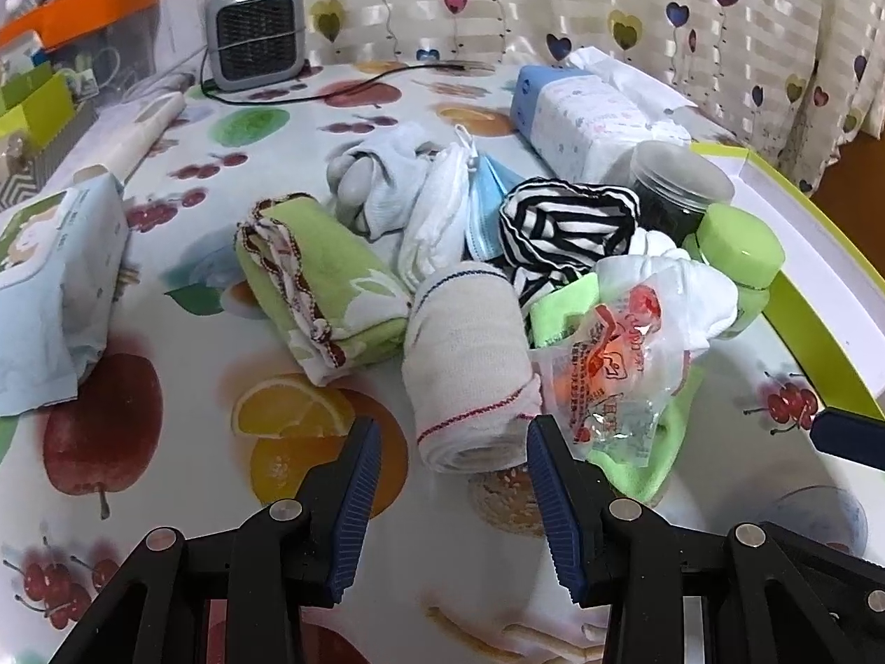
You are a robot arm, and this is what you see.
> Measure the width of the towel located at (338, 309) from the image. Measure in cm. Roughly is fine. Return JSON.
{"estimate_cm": 6}
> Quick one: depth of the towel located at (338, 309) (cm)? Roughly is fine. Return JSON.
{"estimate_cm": 17}
